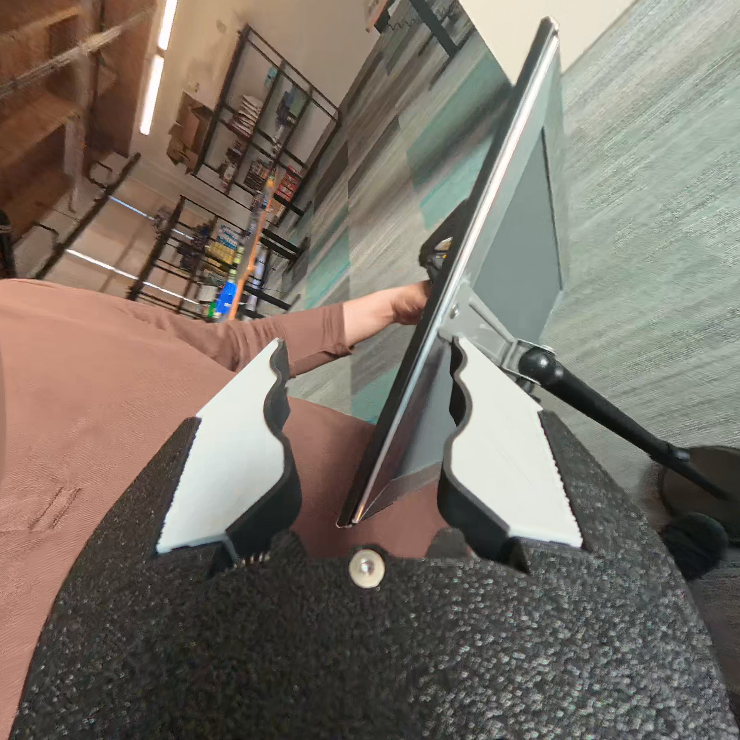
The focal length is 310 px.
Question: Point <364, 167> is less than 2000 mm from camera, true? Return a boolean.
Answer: False

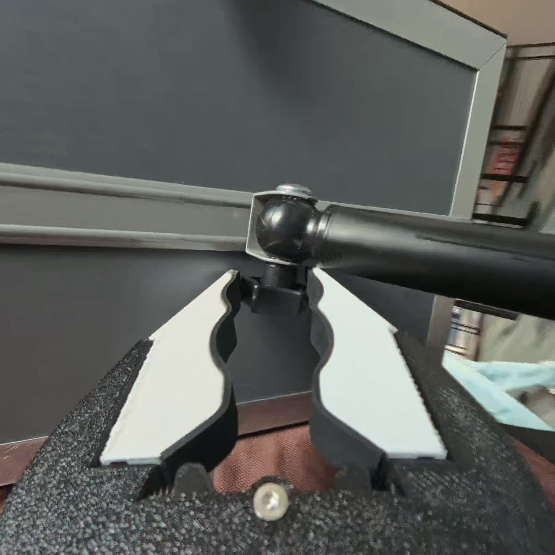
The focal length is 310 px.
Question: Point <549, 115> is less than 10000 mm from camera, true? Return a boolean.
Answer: True

